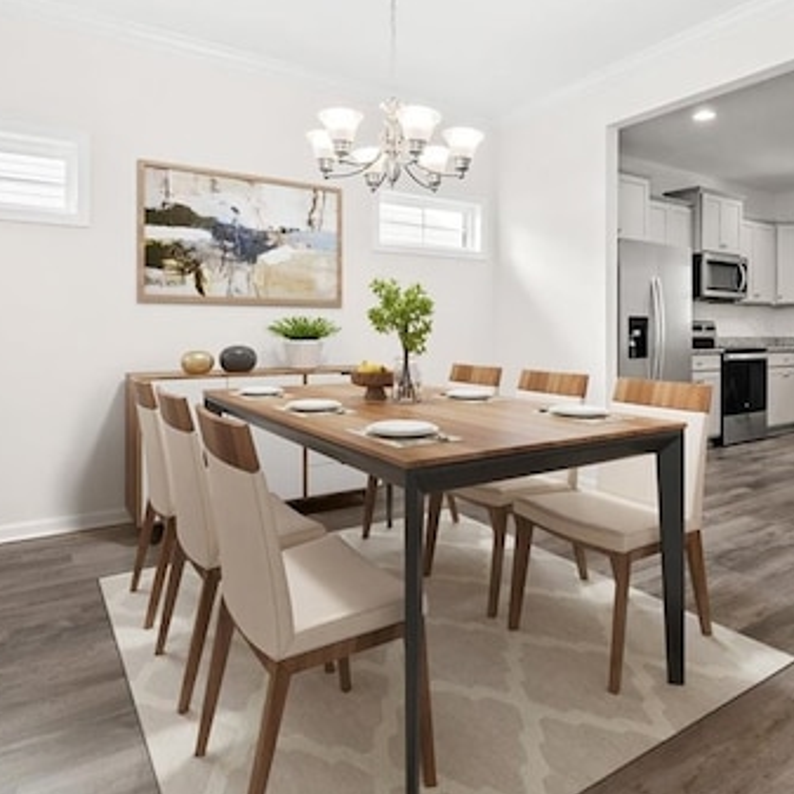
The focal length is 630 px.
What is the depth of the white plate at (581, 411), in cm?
219.9
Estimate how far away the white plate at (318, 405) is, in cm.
228.3
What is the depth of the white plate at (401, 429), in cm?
175.7
